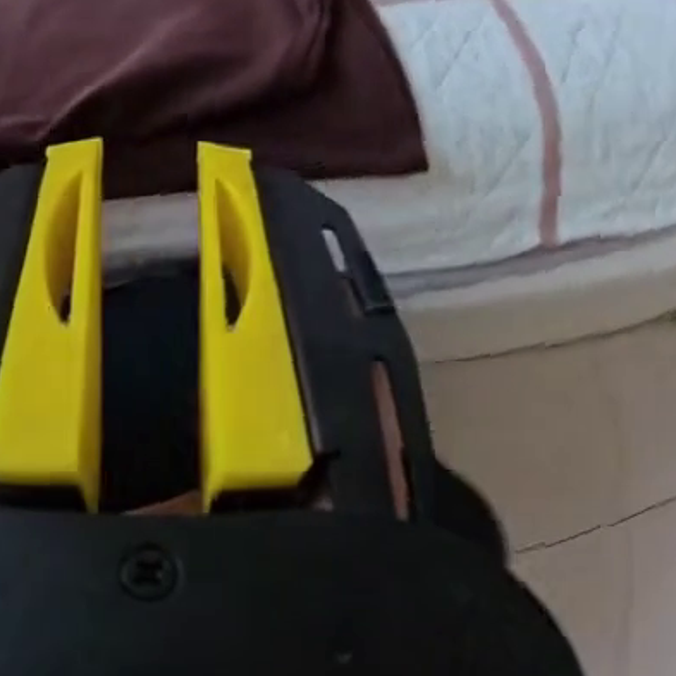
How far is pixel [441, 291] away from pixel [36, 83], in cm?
I'd say 36.4 cm.
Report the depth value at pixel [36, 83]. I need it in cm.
It's 28.0 cm away.
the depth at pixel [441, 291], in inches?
Looks like 16.1 in.
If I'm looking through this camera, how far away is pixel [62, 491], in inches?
Close to 2.3 in.
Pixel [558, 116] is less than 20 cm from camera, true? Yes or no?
no
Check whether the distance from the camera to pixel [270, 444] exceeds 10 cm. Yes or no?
no
